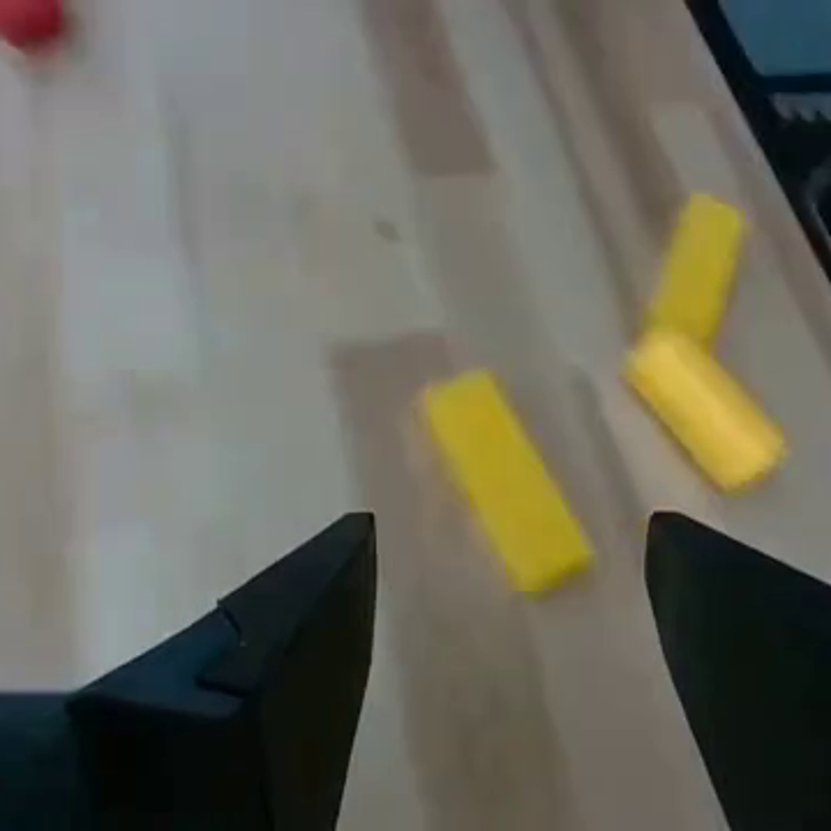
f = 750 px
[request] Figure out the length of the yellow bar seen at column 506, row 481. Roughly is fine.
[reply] 8 centimeters
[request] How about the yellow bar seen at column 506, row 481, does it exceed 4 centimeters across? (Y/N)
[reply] N
